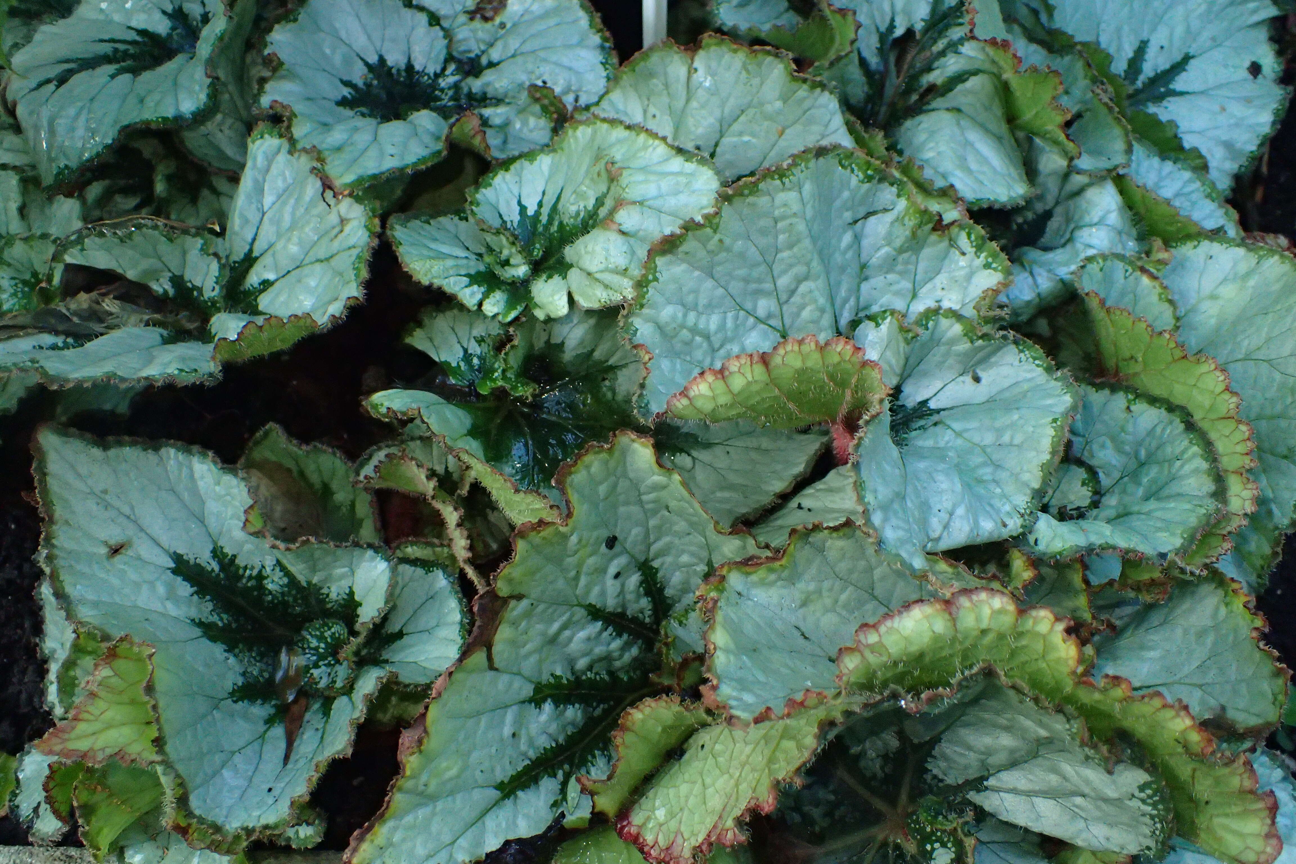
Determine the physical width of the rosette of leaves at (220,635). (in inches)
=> 7.1 in.
